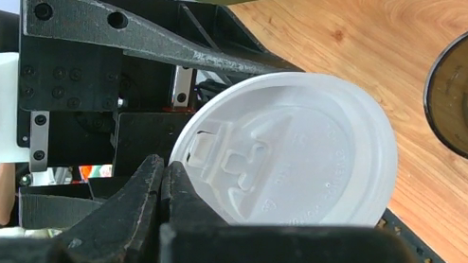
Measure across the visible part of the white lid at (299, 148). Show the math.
Physical size ≈ 8.6 cm
Endpoints: (174, 147), (396, 150)
Size in pixels = √((396 - 174)² + (150 - 147)²) = 222 px
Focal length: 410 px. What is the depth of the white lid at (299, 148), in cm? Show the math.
Depth = focal length · physical size / size in pixels = 410 · 8.6 / 222 = 15.9 cm
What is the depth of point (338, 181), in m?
0.16
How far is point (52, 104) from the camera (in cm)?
20.3
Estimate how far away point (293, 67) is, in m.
0.16
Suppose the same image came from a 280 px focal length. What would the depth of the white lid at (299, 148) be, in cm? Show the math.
Depth = focal length · physical size / size in pixels = 280 · 8.6 / 222 = 10.8 cm
